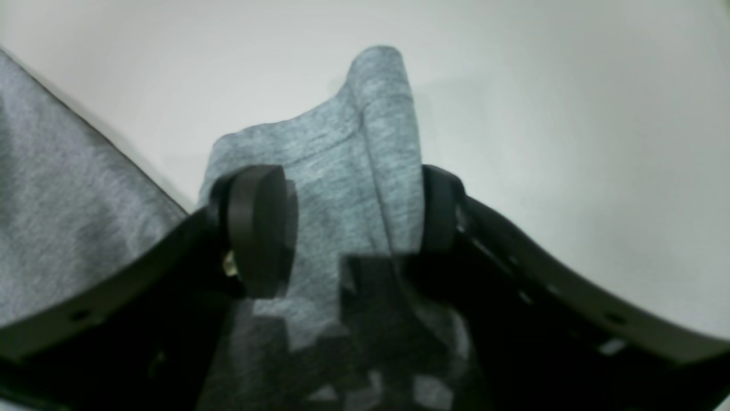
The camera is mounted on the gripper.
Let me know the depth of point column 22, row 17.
16.5 cm
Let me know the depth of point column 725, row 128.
13.8 cm
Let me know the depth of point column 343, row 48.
15.4 cm
